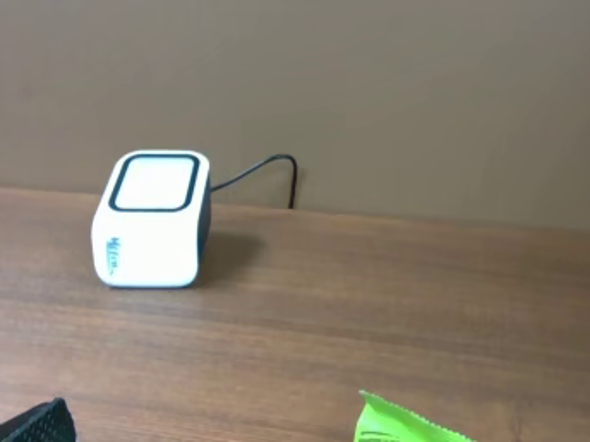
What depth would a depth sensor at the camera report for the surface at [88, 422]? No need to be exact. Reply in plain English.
Close to 14 in.
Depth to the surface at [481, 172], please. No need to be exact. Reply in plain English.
23 in or so.
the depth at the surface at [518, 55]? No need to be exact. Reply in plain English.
21 in from the camera.
